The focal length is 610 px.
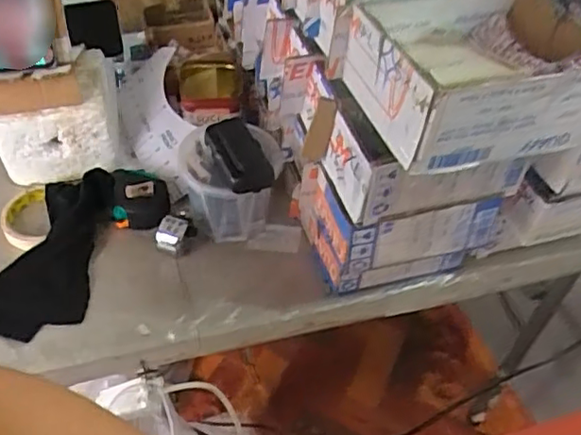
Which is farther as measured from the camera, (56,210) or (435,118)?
(56,210)

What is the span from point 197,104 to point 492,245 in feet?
1.29

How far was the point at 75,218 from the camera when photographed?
726 mm

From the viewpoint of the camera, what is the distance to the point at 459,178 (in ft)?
1.79

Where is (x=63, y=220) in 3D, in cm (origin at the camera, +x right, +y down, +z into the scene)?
(-27.6, 0.4, 72.2)

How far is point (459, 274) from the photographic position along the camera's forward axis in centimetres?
72.8

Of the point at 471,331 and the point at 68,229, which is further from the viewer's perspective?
the point at 471,331

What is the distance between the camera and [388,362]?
1535 millimetres

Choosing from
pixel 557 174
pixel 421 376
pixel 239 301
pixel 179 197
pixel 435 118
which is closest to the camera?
pixel 435 118

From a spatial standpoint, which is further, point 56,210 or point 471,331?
point 471,331

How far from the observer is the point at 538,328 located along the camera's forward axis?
3.478ft

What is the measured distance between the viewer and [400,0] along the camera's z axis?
0.52m

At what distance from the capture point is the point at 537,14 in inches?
20.53

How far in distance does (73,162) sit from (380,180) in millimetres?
443

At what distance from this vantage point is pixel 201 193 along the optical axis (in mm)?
661

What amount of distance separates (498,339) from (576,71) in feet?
3.83

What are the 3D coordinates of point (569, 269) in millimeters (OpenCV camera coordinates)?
(325, 60, 774)

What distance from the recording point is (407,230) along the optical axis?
1.922ft

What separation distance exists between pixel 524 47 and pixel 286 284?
13.42 inches

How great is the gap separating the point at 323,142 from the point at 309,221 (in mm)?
138

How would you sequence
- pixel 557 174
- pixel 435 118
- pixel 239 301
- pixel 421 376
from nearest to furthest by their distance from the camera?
1. pixel 435 118
2. pixel 557 174
3. pixel 239 301
4. pixel 421 376

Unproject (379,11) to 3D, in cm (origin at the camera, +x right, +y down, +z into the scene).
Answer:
(7.2, -16.9, 50.6)

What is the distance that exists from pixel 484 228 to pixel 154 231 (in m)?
0.36
